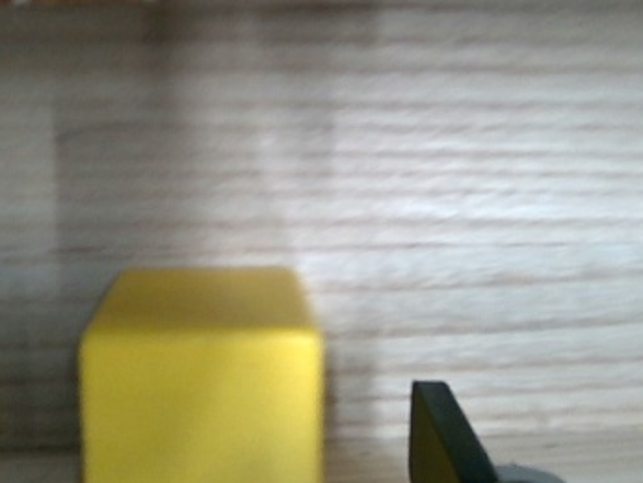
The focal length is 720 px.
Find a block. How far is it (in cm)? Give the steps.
Position in the image: (201, 361)
Opposite edges: (82, 412), (322, 412)
Size in the image = 322 - 82 = 240 px
Physical size ≈ 5.1 cm
Depth = focal length · physical size / size in the image = 720 · 5.1 / 240 = 15.3 cm
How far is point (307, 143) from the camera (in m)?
0.192
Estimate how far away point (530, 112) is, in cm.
19.4
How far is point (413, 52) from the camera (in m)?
0.191
